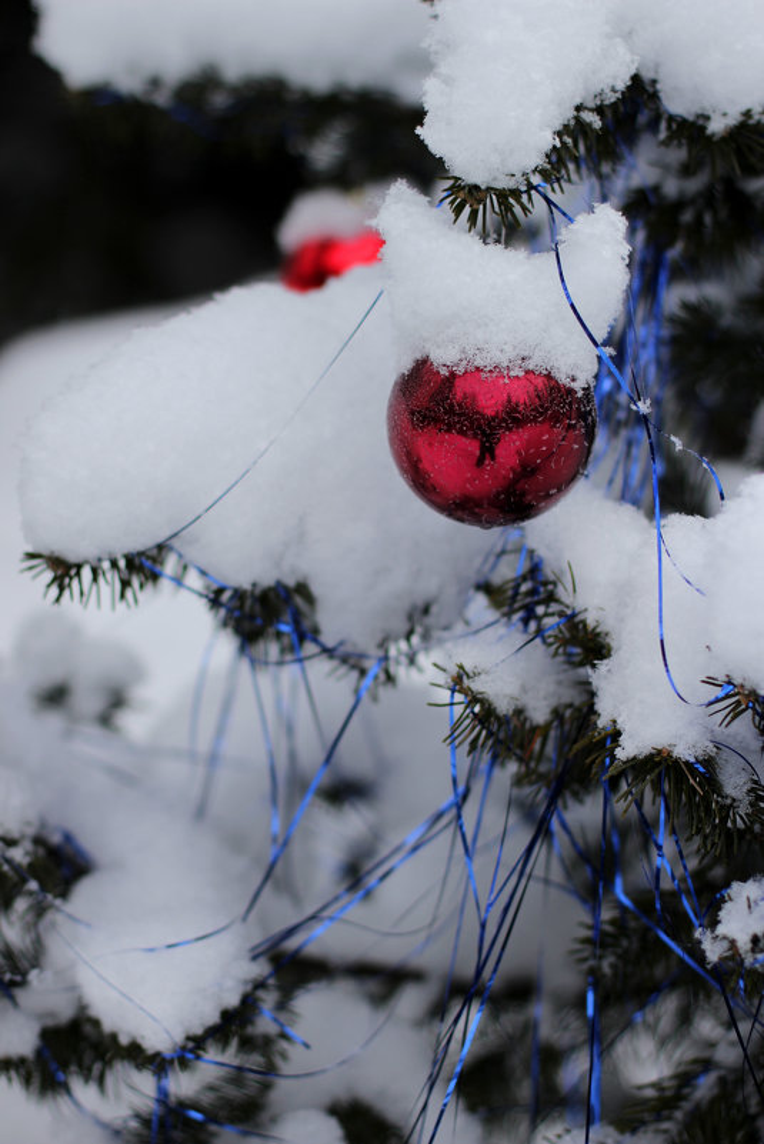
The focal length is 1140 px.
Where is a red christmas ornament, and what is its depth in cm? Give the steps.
Location: (489, 440)
Edges: (387, 430), (590, 450)
Size in the image = √((590 - 387)² + (450 - 430)²) = 204 px
Actual size ≈ 6.5 cm
Distance = focal length × actual size / size in the image = 1140 × 6.5 / 204 = 36.3 cm
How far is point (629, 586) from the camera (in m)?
0.386
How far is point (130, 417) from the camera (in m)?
0.416
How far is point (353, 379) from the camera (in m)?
0.451
